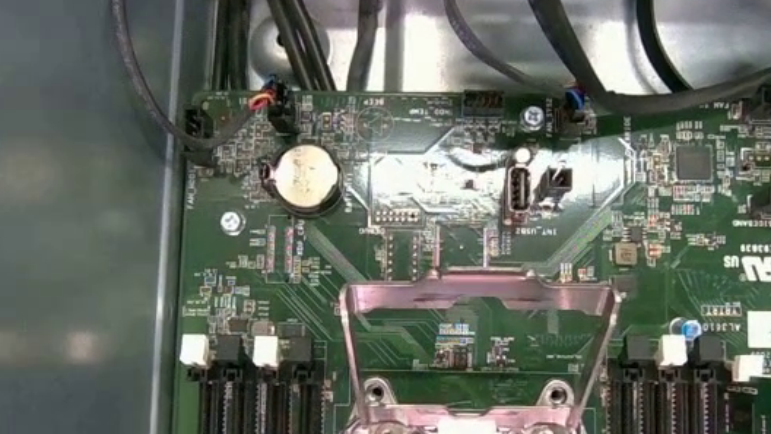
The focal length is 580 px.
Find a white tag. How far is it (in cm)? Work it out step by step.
Location: (765, 329)
Edges: (768, 311), (768, 348)
Size in pixels = 348 - 311 = 37 px
Physical size ≈ 1.1 cm
Distance from the camera = focal length * physical size / size in pixels = 580 * 1.1 / 37 = 17.2 cm
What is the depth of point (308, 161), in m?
0.18
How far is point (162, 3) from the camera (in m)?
0.17
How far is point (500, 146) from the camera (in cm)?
18.5
